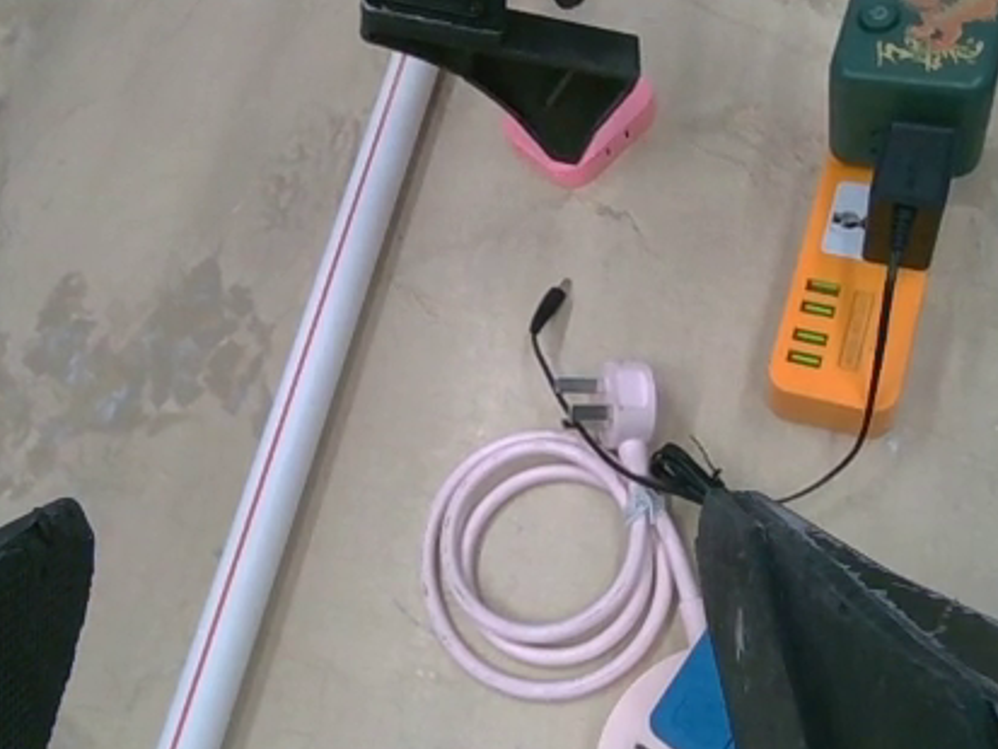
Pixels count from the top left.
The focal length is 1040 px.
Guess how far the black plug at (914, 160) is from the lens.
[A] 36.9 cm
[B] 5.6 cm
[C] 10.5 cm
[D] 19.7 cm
[A] 36.9 cm
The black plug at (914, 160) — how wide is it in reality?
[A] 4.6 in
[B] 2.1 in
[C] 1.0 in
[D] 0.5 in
[C] 1.0 in
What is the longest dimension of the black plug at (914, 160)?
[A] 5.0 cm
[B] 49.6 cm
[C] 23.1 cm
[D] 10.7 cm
[A] 5.0 cm
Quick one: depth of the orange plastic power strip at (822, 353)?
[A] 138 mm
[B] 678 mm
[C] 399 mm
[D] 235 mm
[C] 399 mm
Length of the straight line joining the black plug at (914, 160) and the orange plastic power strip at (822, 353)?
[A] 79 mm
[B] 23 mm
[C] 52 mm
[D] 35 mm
[A] 79 mm
